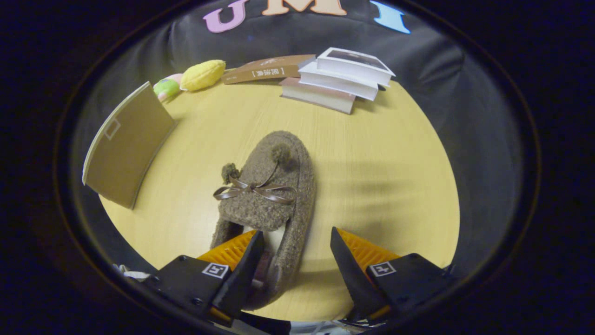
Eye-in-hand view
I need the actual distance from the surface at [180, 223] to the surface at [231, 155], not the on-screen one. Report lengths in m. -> About 0.169 metres, straight-line.
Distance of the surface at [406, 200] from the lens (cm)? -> The surface at [406, 200] sits about 19.7 centimetres away.
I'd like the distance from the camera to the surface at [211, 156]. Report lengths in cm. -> I'd say 24.5 centimetres.
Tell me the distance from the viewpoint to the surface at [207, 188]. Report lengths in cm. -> I'd say 21.6 centimetres.
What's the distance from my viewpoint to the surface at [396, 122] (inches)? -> Estimated at 10.9 inches.
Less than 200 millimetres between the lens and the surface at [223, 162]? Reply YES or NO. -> NO
